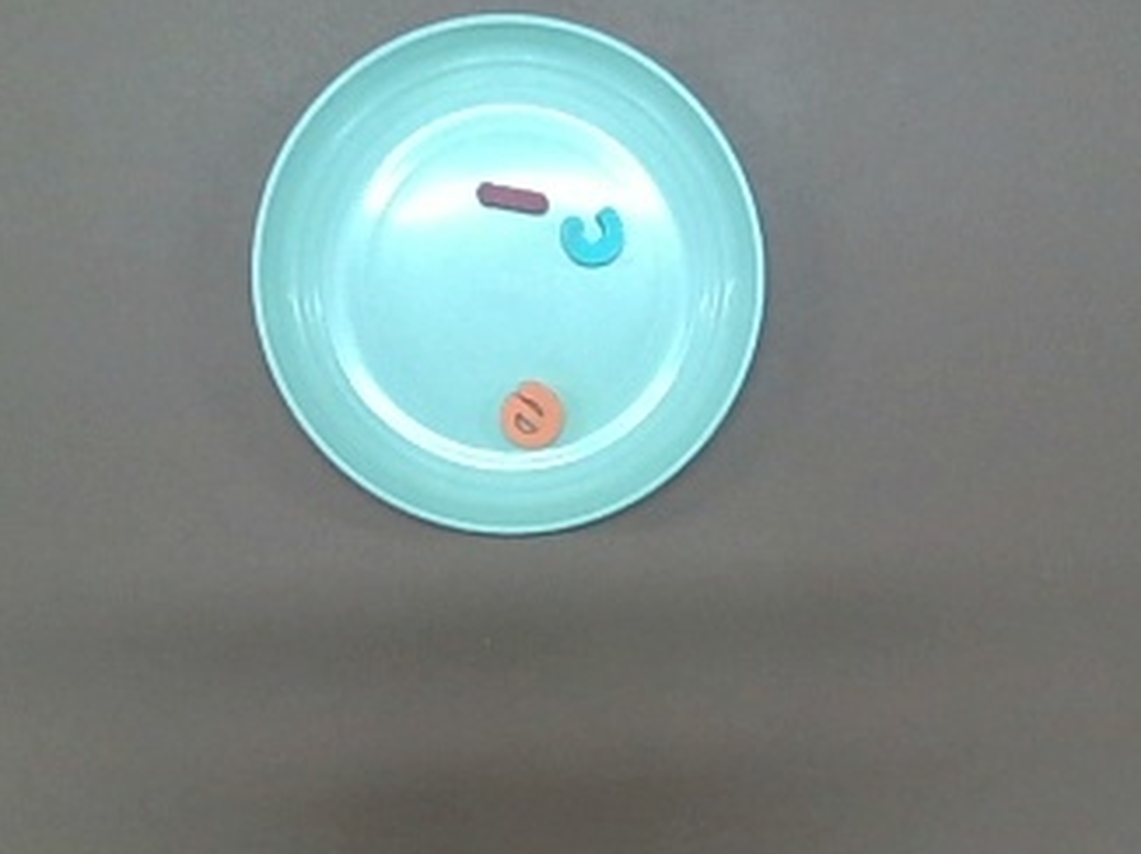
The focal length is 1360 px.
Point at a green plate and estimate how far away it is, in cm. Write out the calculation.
Pixel: (421, 292)
Edges: (327, 92), (691, 456)
Apparent size = √((691 − 327)² + (456 − 92)²) = 515 px
Actual size ≈ 19.7 cm
Depth = focal length × actual size ÷ apparent size = 1360 × 19.7 ÷ 515 = 52.0 cm
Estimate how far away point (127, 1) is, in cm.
52.4
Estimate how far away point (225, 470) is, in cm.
55.4
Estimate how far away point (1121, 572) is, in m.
0.576
